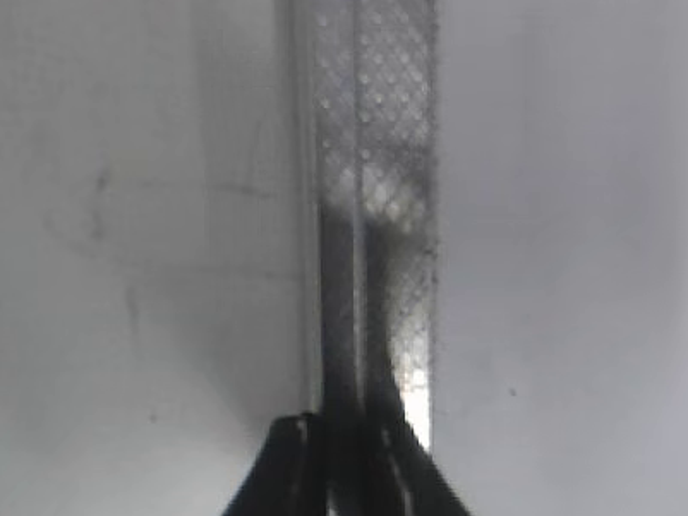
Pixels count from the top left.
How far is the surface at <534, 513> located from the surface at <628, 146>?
~6 centimetres.
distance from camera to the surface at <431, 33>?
~11 centimetres.
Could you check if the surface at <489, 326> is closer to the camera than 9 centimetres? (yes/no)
No.
